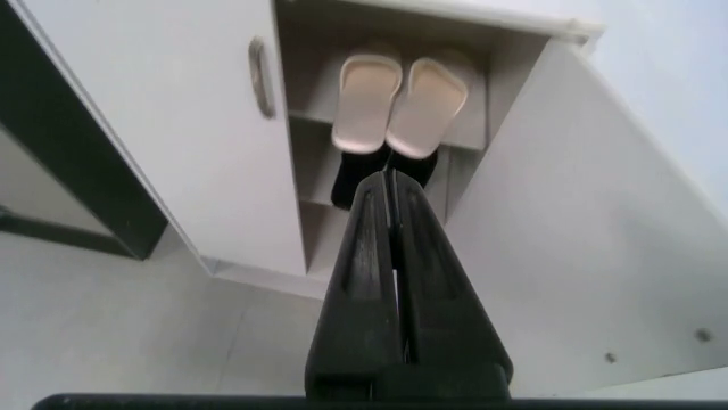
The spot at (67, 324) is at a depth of 37.9in.
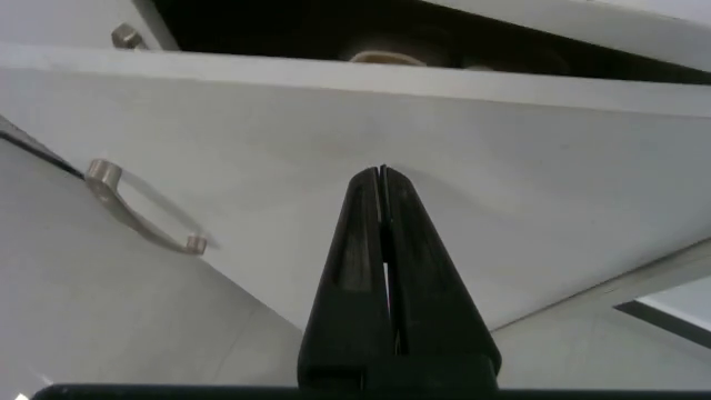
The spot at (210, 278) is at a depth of 36.1in.
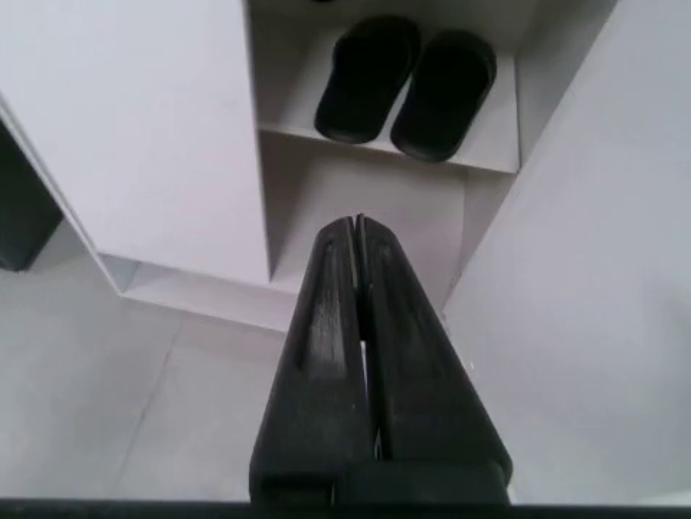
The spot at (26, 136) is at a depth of 21.2in.
